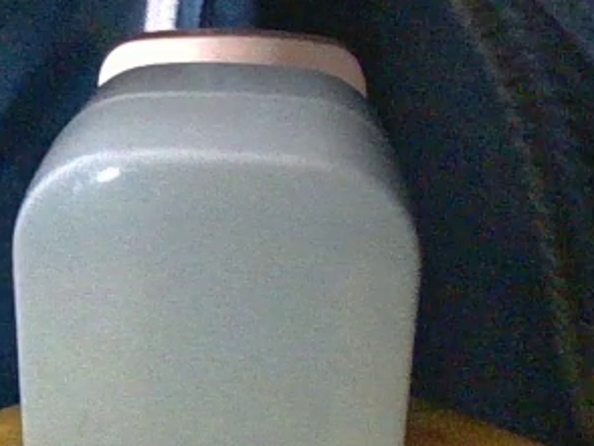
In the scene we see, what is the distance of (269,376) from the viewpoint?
63 mm

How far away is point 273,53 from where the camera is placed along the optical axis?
0.08 metres

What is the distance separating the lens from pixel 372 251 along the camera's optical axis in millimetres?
60

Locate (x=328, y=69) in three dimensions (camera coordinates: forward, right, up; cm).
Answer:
(8.2, 0.3, 1.6)

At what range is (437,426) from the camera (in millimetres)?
85

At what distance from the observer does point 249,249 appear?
0.196ft

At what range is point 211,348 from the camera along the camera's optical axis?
0.06m

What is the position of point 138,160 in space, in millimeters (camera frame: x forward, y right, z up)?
(57, -12, 5)

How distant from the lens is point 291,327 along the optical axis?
0.204ft

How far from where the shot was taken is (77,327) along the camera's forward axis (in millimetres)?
60

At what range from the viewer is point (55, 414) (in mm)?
62

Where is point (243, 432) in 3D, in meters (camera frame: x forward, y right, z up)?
(0.064, -0.004, -0.017)
